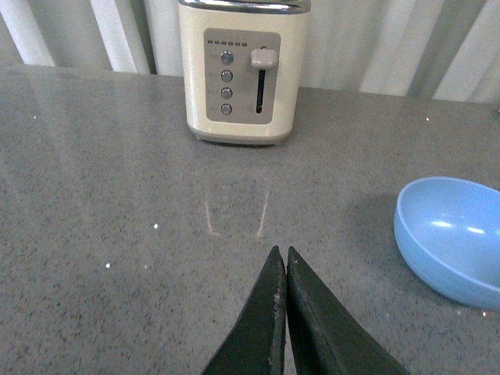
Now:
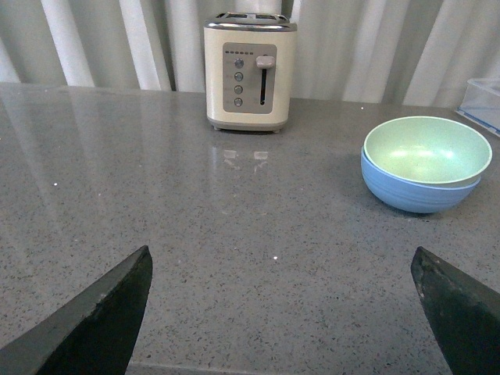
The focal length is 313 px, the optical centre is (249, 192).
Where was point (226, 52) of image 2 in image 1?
[208, 42]
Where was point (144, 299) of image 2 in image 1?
on the gripper
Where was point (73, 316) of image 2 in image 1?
on the gripper
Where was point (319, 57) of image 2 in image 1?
[333, 37]
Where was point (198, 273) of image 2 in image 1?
out of view
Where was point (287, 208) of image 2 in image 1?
hidden
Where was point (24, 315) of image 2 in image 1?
out of view
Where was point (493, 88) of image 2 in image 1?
out of view
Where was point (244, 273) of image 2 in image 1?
out of view
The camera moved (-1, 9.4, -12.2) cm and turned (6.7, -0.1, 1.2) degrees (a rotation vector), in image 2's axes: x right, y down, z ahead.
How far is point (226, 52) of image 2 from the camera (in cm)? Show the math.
Match in image 1: (208, 42)
Lens distortion: small
Without the rotation = (208, 42) rotated by (-6.7, 0.1, -1.2) degrees = (208, 86)
Parallax in y = 86 - 52 = 34 px
Pixels from centre = 86 - 192 = -106 px
Depth = (focal length * move down - pixels from centre * move ahead) / parallax = (313 * 9.4 - (-106) * (-12.2)) / 34 = (2942.2 - 1293.2) / 34 = 1649 / 34 = 48.5 cm
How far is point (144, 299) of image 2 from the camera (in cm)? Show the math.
Match in image 1: it moves with the camera, so can't triangulate
Depth by eye: about 9.3 cm
